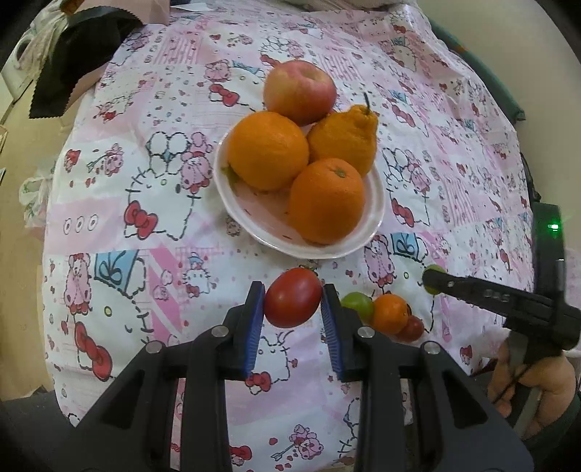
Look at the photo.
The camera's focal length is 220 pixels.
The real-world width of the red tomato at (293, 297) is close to 3.4 cm.
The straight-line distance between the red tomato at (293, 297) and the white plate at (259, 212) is 13.0 cm.
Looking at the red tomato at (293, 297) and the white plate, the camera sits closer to the red tomato.
